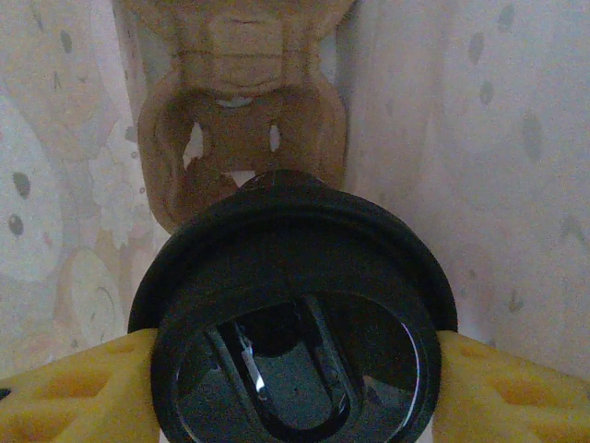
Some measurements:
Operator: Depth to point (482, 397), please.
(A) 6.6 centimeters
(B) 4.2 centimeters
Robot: (A) 6.6 centimeters
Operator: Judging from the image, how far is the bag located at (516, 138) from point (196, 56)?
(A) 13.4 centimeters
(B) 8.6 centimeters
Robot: (A) 13.4 centimeters
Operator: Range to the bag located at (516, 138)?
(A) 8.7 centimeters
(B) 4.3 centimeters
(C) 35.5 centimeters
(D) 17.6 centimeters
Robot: (A) 8.7 centimeters
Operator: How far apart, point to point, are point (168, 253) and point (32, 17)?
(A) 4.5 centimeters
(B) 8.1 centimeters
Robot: (B) 8.1 centimeters
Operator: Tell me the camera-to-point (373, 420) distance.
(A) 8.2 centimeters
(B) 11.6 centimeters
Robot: (A) 8.2 centimeters
